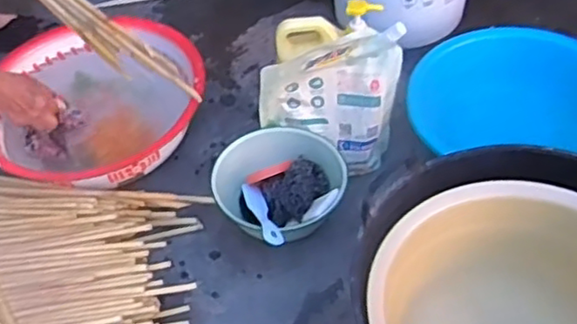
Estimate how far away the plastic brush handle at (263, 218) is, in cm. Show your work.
Endpoints: (246, 183), (277, 246)
Physical size ≈ 10.4 cm
Size in the image = √((277 - 246)² + (246 - 183)²) = 70 px
Focal length ≈ 660 px
Distance from the camera = focal length × physical size / size in the image = 660 × 10.4 / 70 = 98.1 cm
